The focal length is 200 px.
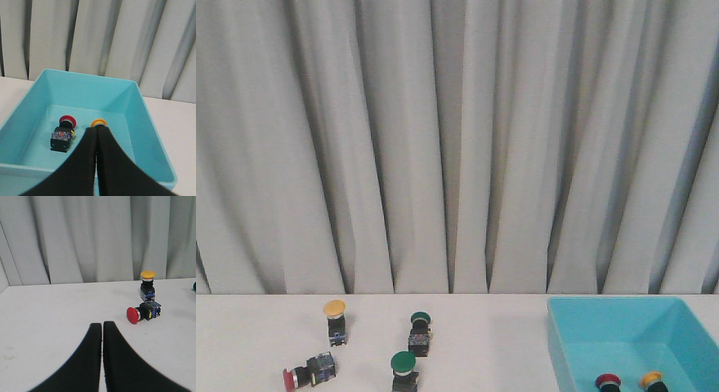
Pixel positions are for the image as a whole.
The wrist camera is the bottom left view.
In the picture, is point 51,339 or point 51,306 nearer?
point 51,339

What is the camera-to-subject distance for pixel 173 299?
1.781 ft

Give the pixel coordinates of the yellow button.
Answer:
(148,284)

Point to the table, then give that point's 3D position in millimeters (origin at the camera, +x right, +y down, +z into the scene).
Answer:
(50, 318), at (-121, 61, 521)

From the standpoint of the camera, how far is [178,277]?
0.658m

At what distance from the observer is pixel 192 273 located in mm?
646

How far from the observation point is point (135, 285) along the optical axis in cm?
63.9

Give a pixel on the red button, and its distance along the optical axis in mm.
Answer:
[142,313], 456 mm

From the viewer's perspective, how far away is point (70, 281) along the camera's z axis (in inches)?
27.40

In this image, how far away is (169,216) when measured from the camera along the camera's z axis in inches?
21.75

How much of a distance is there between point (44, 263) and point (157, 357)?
478 mm

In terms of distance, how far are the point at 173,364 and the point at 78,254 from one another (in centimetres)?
44.1

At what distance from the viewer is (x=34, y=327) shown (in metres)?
0.491

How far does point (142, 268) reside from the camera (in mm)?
651

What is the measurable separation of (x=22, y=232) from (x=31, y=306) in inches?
8.96

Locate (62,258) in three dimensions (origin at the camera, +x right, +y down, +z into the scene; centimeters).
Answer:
(-11.4, -11.3, 65.0)

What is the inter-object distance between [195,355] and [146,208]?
0.397 metres

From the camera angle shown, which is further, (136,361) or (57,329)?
(57,329)

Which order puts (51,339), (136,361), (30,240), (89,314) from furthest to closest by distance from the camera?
1. (30,240)
2. (89,314)
3. (51,339)
4. (136,361)

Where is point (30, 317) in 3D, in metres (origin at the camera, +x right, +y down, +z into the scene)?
(-0.176, 0.060, 0.536)
